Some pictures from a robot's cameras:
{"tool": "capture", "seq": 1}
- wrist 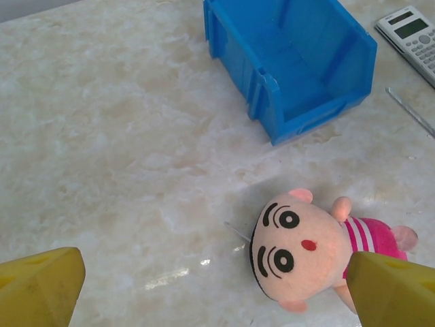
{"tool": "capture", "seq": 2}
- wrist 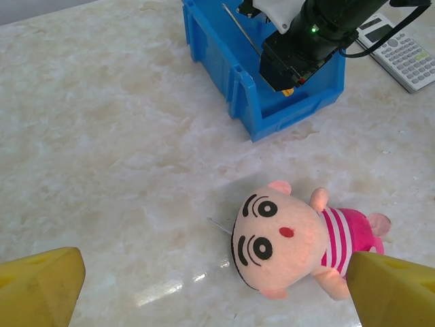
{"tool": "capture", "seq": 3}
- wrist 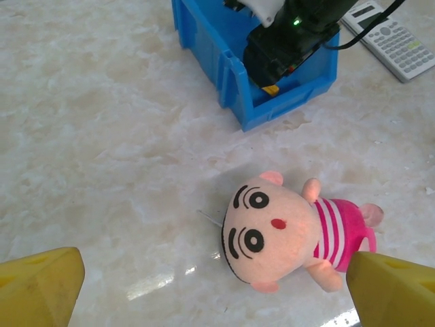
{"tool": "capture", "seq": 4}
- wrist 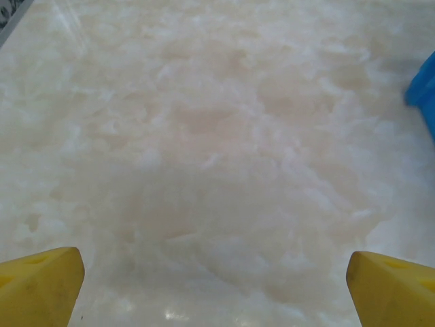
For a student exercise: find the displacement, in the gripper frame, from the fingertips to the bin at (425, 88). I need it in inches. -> 6.7 inches to the right; 1.3 inches up; 6.1 inches forward
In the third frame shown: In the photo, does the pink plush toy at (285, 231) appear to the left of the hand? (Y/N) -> N
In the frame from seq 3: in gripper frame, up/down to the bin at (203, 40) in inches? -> 2.5 inches up
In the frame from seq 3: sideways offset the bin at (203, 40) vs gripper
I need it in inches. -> 0.7 inches to the left
